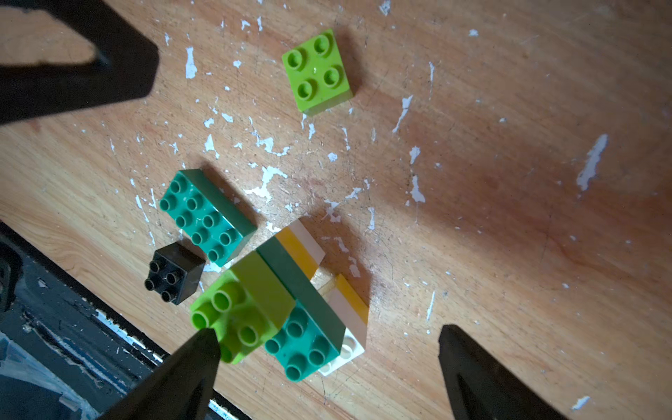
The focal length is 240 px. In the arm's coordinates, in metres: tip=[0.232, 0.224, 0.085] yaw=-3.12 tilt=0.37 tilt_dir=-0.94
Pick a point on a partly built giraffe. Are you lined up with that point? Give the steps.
Partly built giraffe: pixel (302, 302)
Where the gripper would land: (353, 264)
Offset right in the image ≈ -0.018 m
Offset up in the image ≈ 0.002 m
Image right, in the arm's axes = (cos(yaw), sin(yaw)) = (cos(-3.12), sin(-3.12)) = (-1.000, -0.022)
Image up, in the arm's axes = (-sin(yaw), cos(yaw)) = (0.022, -1.000)
Move = offset right · image right + offset up · image up = -0.018 · (-1.000, -0.022) + 0.002 · (0.022, -1.000) = (0.018, -0.002) m
New position = tip + move = (0.232, 0.224) + (0.018, -0.002) = (0.250, 0.222) m
Distance to move = √(0.018² + (-0.002)²) = 0.018 m
Lined up (within 0.02 m)? 0.018 < 0.02, so yes
